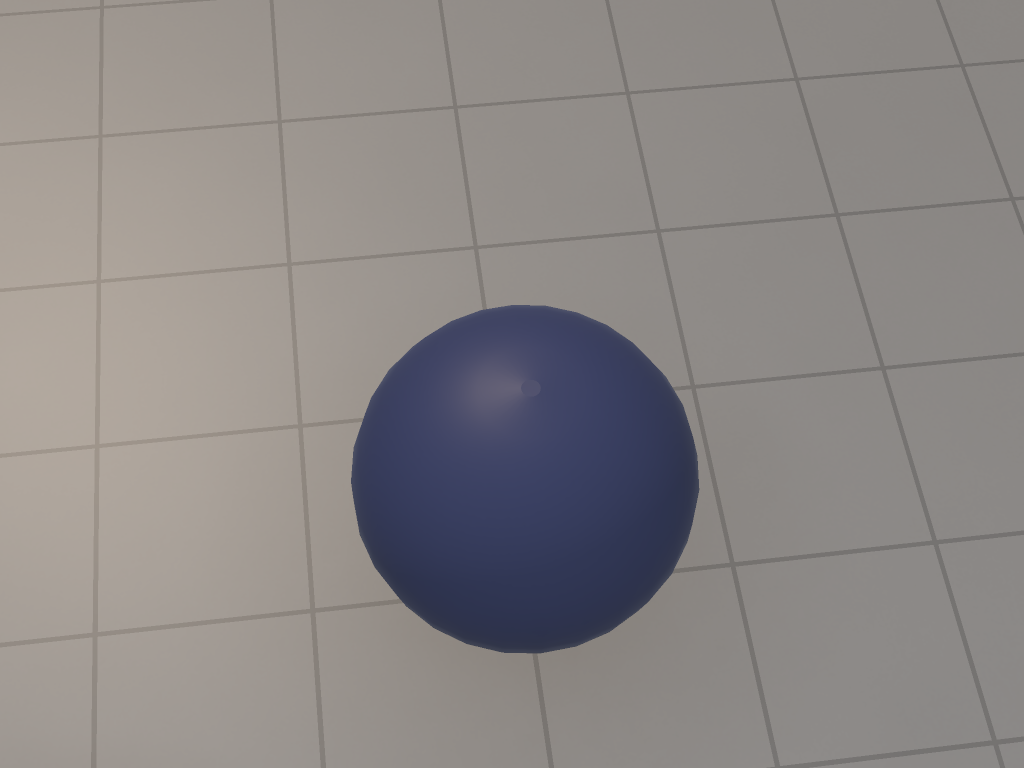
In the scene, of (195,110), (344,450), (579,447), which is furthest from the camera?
(195,110)

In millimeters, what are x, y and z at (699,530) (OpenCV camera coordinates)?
(34, 27, 282)

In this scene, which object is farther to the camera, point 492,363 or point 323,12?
point 323,12

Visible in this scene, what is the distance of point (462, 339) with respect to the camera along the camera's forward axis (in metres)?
0.24

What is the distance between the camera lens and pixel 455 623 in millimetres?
240

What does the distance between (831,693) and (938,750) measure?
0.065 feet

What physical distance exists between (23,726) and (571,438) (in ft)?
0.35

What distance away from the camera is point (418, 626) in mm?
271

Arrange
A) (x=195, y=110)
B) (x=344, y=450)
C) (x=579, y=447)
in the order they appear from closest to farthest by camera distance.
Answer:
(x=579, y=447) → (x=344, y=450) → (x=195, y=110)

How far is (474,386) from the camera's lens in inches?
9.11

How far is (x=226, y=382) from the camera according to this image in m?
0.30

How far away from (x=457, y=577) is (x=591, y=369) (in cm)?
3.7

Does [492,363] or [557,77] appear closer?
[492,363]

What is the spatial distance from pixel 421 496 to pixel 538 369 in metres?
0.03

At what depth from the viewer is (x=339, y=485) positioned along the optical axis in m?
0.28

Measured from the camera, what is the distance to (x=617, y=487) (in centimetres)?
22.9

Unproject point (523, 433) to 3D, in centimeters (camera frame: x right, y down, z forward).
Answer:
(0.2, 0.7, 22.7)

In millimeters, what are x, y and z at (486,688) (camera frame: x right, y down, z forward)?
(-4, 52, 265)

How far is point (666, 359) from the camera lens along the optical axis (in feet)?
0.99

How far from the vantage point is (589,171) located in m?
0.33

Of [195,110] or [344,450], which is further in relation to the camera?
[195,110]

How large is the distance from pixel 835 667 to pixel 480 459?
0.08 meters

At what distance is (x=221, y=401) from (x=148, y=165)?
0.06m
